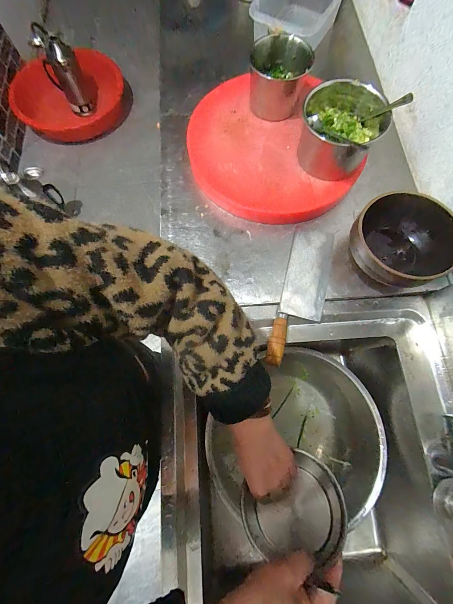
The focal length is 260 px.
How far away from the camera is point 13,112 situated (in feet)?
4.97

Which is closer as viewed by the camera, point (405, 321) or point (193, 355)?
point (193, 355)

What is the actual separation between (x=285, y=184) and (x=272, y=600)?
2.105 ft

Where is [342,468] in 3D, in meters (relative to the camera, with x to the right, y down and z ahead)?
(0.278, 0.398, 0.625)

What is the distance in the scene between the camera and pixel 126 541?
0.23 meters

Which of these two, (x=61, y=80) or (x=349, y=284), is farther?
(x=61, y=80)

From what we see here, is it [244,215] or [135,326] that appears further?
[244,215]

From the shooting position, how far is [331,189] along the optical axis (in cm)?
55.2

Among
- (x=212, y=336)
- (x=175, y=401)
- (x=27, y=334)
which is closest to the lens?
(x=27, y=334)

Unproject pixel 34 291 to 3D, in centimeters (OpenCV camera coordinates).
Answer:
(-12.1, -0.7, 16.4)

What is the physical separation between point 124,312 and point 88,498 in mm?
138

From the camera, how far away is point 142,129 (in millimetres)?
1428

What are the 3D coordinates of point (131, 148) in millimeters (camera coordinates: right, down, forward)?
(-541, -880, 1493)

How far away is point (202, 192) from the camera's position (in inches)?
23.50

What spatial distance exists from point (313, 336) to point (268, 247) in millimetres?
209

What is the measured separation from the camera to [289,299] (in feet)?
1.73

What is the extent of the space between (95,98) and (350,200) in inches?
69.60

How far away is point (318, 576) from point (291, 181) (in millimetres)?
631

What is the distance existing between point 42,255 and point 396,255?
0.58m

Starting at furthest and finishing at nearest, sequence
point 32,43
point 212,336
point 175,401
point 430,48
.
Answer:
point 32,43 → point 430,48 → point 175,401 → point 212,336

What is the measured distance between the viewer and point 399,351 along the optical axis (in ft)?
1.72

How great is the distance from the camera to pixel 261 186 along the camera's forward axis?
0.56m

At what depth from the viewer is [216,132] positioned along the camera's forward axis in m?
0.59
